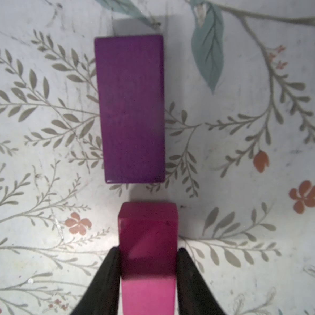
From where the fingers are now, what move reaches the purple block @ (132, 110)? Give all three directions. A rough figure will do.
8 mm to the left / 70 mm up / 16 mm forward

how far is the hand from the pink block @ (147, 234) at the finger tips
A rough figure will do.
approx. 19 mm

